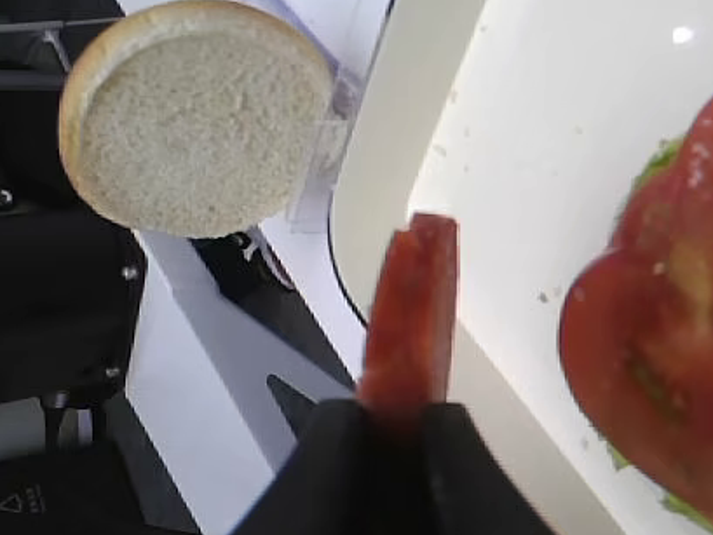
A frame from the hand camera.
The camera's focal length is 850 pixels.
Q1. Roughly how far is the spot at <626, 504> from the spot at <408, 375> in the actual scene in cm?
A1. 11.8 centimetres

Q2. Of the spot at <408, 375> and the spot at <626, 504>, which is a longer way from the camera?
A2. the spot at <626, 504>

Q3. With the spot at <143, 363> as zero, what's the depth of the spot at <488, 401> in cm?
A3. -20.9 centimetres

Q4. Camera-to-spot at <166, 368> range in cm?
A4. 43.8 centimetres

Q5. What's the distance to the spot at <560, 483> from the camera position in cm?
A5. 22.2 centimetres

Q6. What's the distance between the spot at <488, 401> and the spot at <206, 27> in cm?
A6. 13.7 centimetres

